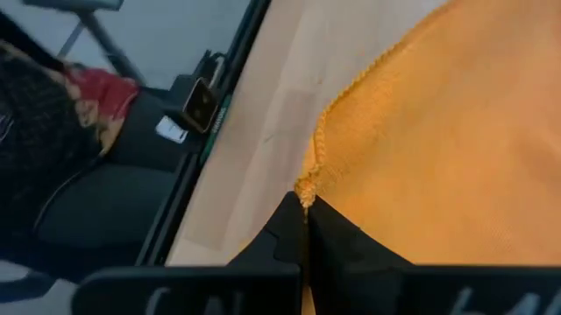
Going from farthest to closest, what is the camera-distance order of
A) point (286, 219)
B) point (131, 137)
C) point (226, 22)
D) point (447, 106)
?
point (131, 137) → point (226, 22) → point (447, 106) → point (286, 219)

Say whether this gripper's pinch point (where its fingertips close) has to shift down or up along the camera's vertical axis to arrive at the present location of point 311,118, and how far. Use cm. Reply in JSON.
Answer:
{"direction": "up", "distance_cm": 5.9}

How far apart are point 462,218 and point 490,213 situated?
22 millimetres

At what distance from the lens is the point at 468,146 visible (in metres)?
0.24

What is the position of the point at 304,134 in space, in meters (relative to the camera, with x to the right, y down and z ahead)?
(0.025, -0.024, 0.295)

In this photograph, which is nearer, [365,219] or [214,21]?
[365,219]

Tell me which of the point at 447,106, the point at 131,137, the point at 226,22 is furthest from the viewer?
the point at 131,137

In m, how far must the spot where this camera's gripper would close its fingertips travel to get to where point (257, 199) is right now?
0.18

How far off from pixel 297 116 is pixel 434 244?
6.74 inches

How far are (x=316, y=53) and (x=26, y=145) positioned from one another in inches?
19.98

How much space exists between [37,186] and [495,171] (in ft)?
2.19

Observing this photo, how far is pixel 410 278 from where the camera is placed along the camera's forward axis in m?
0.04

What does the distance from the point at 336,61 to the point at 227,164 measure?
0.16 m

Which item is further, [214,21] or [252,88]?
[214,21]

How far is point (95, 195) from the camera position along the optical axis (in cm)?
54.3

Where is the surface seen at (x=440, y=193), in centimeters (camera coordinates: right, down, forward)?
(13.1, 2.9, 23.3)

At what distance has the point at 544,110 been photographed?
24.6 centimetres

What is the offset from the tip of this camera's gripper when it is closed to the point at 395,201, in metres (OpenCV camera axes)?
(0.081, 0.016, 0.118)

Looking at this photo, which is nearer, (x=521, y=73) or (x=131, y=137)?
(x=521, y=73)

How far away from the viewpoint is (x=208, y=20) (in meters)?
0.44

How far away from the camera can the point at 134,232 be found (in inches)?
20.00

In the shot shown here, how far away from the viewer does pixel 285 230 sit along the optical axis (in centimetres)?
7.2

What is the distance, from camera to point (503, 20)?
0.895ft

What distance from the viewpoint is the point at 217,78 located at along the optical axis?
332mm

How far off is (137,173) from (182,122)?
1.149 feet

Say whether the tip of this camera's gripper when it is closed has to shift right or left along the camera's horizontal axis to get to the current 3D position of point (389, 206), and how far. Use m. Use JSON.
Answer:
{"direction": "right", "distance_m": 0.076}

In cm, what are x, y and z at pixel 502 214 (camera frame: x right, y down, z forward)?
(17.5, 4.5, 22.4)
